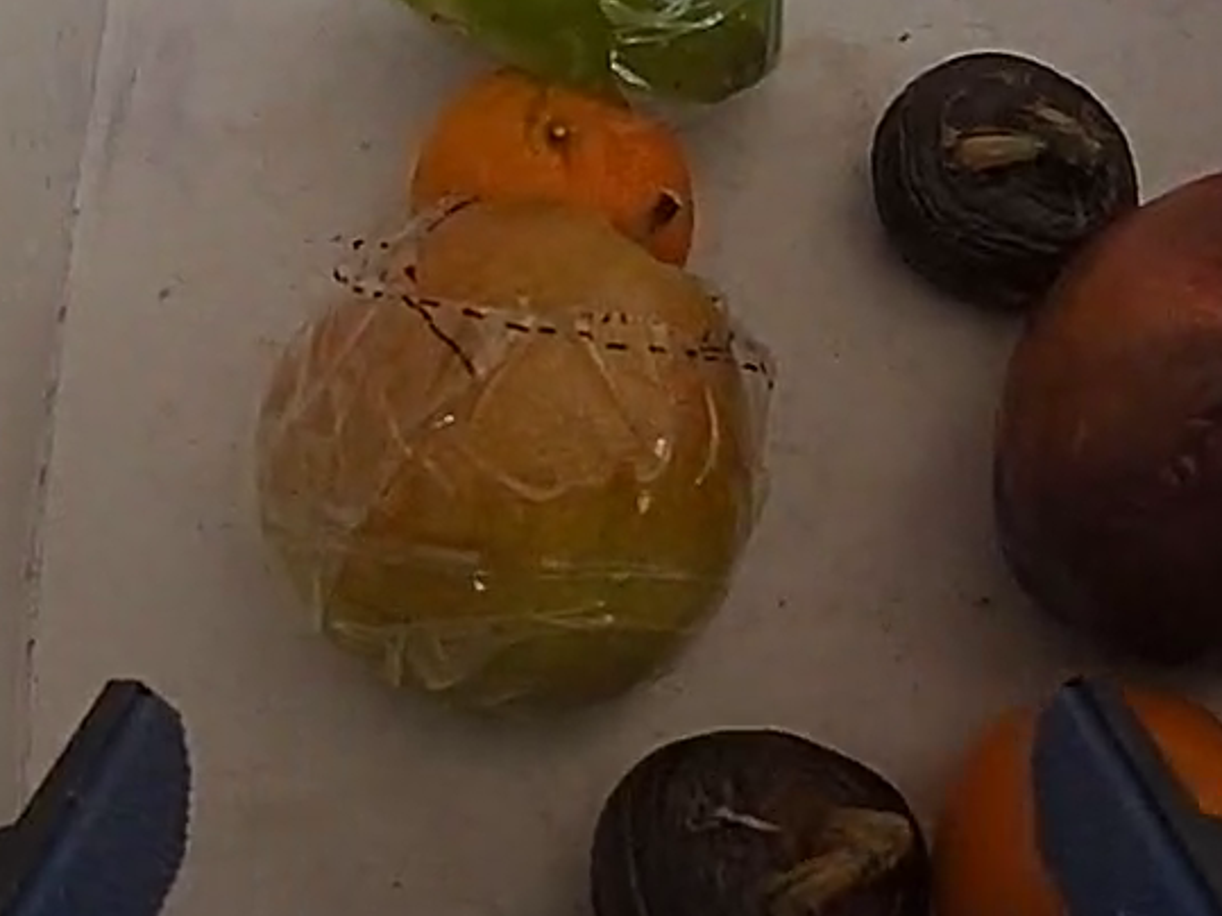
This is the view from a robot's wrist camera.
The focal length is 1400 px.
With an aperture of 120 millimetres, is the gripper wide enough for the wrapped yellow fruit seen at column 508, row 456? Yes or no? -> Yes
On the screen, to get to the small orange seen at column 554, row 162, which vertical direction does the dark round fruit seen at column 762, row 887 need to take? -> Up
To get the dark round fruit seen at column 762, row 887 over to the wrapped yellow fruit seen at column 508, row 456, would it have to go right or left in the image? -> Left
The small orange seen at column 554, row 162 stays put; if you carried the dark round fruit seen at column 762, row 887 there, would you move it right or left across the image? -> Left
In the image, does the wrapped yellow fruit seen at column 508, row 456 appear up or down from the dark round fruit seen at column 762, row 887? -> Up
